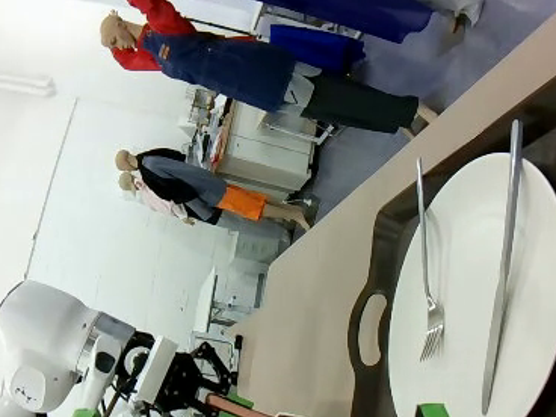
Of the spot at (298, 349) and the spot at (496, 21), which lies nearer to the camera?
spot at (298, 349)
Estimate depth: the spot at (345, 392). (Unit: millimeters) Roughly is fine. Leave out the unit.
688
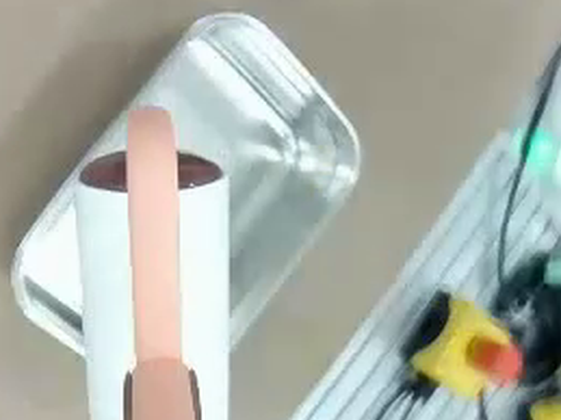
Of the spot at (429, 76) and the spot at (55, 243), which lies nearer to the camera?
spot at (55, 243)
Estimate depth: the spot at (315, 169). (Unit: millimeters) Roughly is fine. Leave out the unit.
455
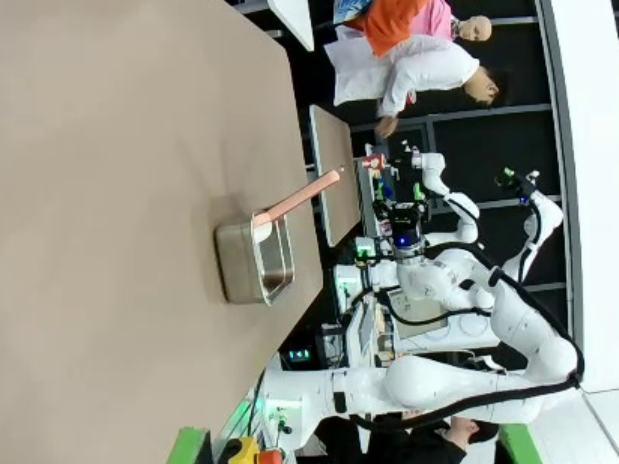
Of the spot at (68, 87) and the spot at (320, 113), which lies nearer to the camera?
spot at (68, 87)
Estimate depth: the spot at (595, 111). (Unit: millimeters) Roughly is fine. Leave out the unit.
4236
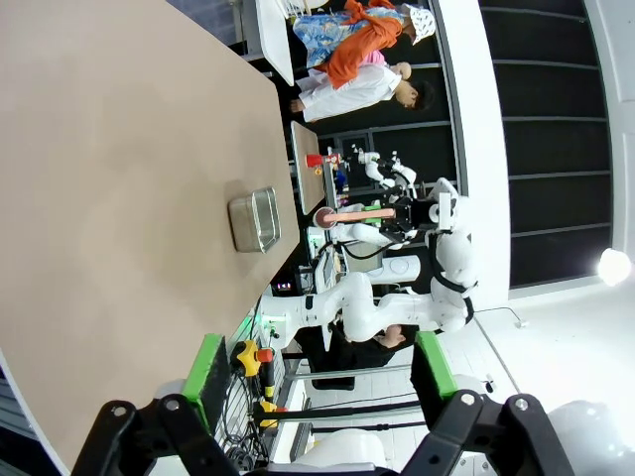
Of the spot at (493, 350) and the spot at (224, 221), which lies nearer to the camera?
spot at (224, 221)
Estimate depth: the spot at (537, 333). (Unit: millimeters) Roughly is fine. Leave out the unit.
3911
